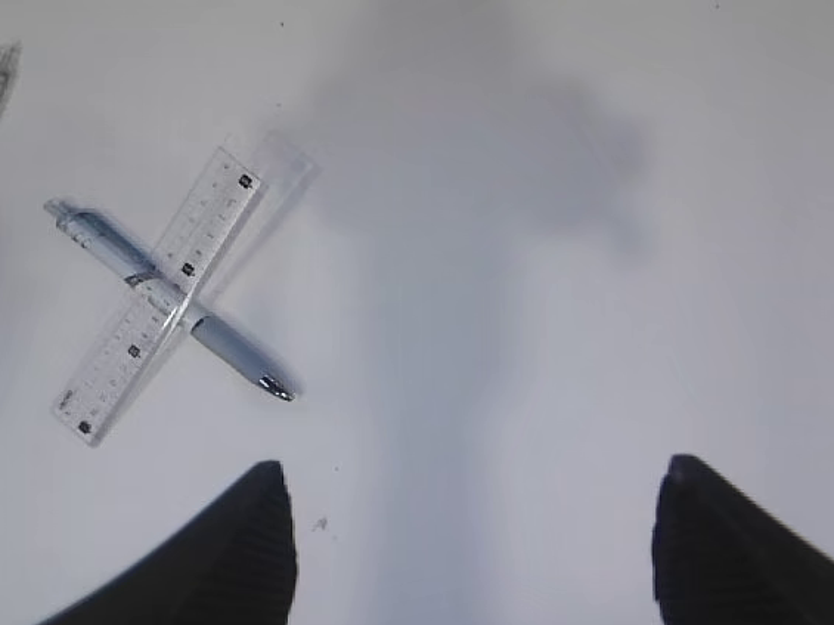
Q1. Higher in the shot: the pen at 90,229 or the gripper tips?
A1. The pen at 90,229

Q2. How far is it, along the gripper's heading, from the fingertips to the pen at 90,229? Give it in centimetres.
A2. 24 centimetres

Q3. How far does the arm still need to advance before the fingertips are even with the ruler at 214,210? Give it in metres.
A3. 0.22 metres

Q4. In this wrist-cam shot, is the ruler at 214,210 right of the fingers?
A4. No

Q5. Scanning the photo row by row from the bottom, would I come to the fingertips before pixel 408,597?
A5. No

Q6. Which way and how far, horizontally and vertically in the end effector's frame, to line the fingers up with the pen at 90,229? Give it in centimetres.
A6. 17 centimetres left, then 3 centimetres down

